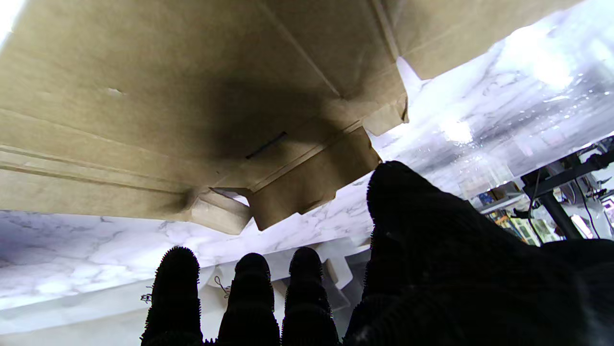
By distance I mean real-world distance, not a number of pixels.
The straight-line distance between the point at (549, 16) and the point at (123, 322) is 72.2 centimetres.
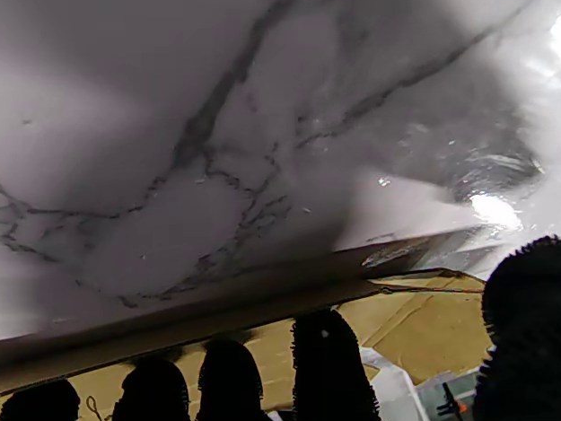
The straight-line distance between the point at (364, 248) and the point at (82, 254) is 7.8 centimetres.
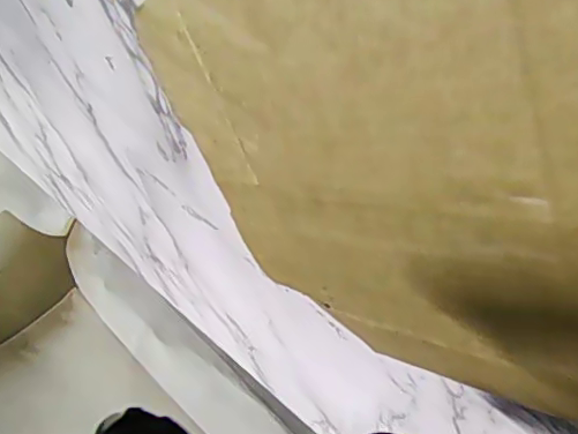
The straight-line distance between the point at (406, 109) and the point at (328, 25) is 2.6 centimetres.
